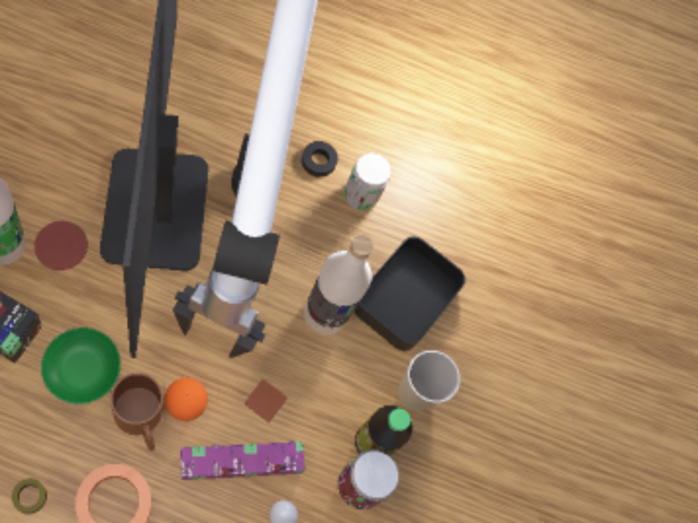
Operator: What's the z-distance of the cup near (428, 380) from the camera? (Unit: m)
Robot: 1.54
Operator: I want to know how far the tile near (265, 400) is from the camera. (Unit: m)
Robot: 1.48
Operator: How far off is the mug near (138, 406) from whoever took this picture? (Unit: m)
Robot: 1.44
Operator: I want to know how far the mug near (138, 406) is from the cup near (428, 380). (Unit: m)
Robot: 0.47
